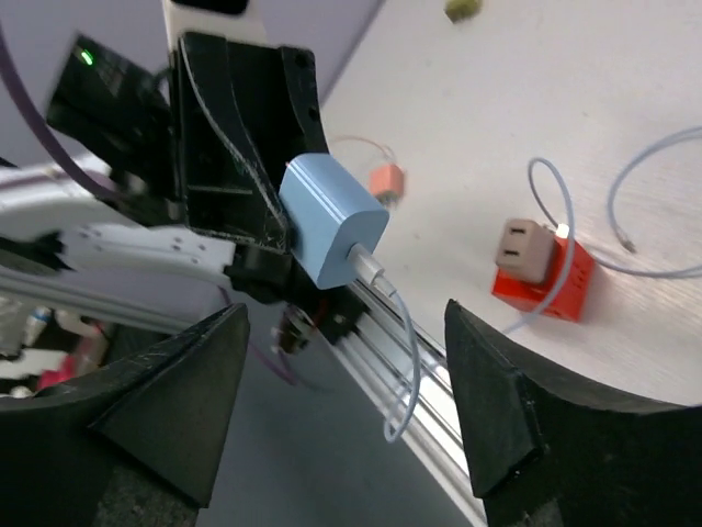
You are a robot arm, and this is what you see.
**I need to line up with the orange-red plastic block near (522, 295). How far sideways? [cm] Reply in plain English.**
The lateral shift required before the jaws line up with the orange-red plastic block near (522, 295) is 14.0cm right.

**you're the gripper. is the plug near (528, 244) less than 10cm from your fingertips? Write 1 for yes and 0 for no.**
0

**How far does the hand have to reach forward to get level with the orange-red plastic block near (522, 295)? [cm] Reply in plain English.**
The fingertips would draw level with the orange-red plastic block near (522, 295) after a forward move of 12.7cm.

